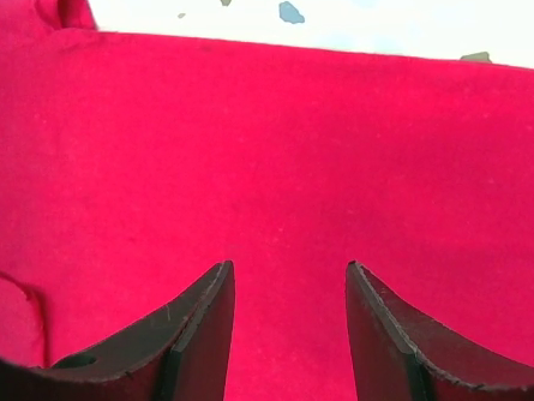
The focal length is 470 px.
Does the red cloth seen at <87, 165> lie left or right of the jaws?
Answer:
From what I can see, left.
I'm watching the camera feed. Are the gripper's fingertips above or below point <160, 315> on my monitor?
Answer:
The gripper's fingertips appear above point <160, 315> in the shot.
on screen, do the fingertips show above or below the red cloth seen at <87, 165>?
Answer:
The fingertips appear below the red cloth seen at <87, 165> in the photo.
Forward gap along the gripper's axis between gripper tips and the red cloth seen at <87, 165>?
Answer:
Approx. 12.2 centimeters.
